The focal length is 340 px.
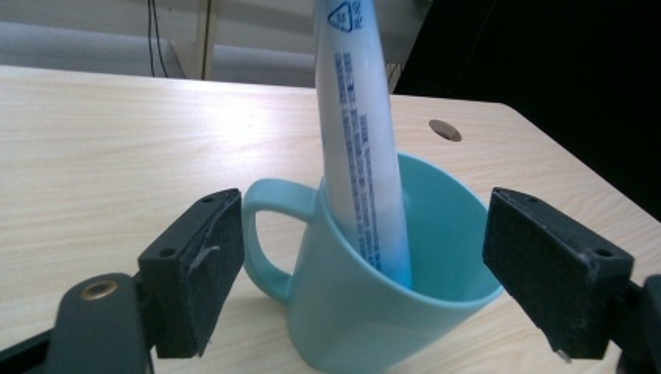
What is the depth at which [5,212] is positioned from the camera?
0.191 metres

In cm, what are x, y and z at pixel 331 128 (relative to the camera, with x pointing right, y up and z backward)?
(0.0, 1.8, -10.2)

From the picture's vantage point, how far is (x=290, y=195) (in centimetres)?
14.2

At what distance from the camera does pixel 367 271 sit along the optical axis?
115mm

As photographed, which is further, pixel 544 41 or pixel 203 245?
pixel 544 41

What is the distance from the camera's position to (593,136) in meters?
1.043

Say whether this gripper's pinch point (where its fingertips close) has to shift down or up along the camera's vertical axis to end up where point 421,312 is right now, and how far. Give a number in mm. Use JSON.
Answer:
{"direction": "down", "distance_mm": 36}

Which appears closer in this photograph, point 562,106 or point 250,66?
point 562,106

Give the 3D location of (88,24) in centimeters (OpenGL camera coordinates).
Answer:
(-78.5, 52.8, -108.5)

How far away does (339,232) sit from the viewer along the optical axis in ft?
0.400

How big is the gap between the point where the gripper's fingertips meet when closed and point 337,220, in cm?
1.3

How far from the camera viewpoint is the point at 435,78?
1460 mm

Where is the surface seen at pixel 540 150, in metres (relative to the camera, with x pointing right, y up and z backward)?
(0.324, 0.057, -0.521)

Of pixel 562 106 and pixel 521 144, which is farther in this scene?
pixel 562 106

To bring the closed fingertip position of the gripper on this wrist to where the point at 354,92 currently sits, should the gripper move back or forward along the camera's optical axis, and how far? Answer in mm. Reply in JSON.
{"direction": "back", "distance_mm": 20}

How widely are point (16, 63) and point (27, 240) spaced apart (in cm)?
147.9

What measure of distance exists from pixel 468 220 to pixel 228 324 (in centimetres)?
13.9

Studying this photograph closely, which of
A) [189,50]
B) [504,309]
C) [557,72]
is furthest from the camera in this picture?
[189,50]

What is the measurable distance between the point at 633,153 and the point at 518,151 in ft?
2.512

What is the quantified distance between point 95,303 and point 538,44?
1430 millimetres

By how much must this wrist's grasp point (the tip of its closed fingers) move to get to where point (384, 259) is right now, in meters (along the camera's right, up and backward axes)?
(0.011, -0.020, -0.014)

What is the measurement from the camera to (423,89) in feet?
4.898

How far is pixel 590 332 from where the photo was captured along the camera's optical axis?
0.066 metres

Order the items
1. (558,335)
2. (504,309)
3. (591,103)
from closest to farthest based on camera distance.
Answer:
(558,335)
(504,309)
(591,103)

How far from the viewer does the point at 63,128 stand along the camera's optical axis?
0.248 metres

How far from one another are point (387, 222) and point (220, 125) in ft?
0.773

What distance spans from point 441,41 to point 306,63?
79.1 cm
